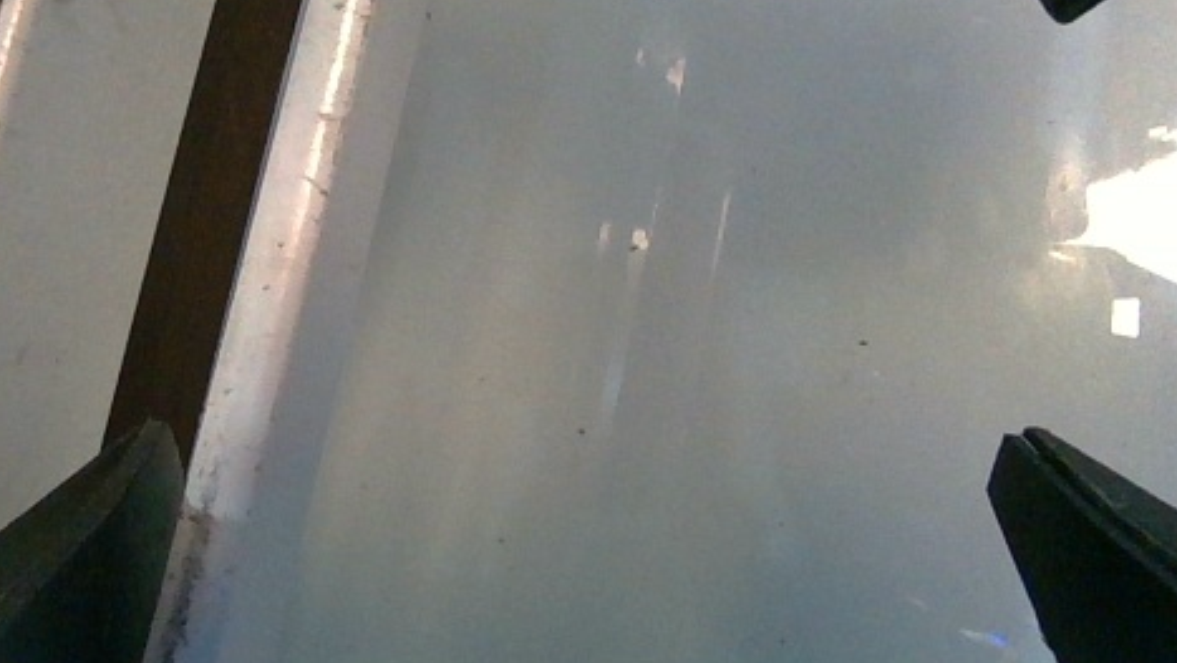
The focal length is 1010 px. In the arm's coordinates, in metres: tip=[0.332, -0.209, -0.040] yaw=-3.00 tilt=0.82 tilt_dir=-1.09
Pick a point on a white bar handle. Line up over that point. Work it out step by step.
White bar handle: at (328, 220)
Spot straight below the gripper: (725, 490)
Error right in the picture: about -0.015 m
Error up in the picture: about 0.019 m
Picture right, in the arm's axes = (cos(yaw), sin(yaw)) = (cos(-3.00), sin(-3.00)) = (-0.990, -0.141)
Picture up, in the arm's axes = (-sin(yaw), cos(yaw)) = (0.141, -0.990)
Move = error right * picture right + error up * picture up = -0.015 * (-0.990, -0.141) + 0.019 * (0.141, -0.990) = (0.018, -0.017) m
Target = tip + move = (0.332, -0.209) + (0.018, -0.017) = (0.350, -0.226) m
Distance to move = sqrt(0.018^2 + (-0.017)^2) = 0.025 m
Lined up already (within 0.02 m)? 0.025 >= 0.02, so no
